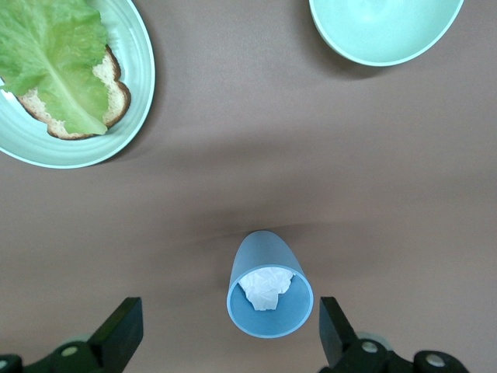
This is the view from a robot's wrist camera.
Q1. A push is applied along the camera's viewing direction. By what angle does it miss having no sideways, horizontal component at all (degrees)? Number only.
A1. 16

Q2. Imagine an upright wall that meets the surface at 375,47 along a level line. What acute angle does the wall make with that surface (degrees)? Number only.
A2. 42

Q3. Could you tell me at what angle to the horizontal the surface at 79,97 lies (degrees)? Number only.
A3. 51

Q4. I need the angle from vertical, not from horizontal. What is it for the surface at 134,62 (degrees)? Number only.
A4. 77

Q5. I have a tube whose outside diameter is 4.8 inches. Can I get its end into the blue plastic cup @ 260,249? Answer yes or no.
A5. no

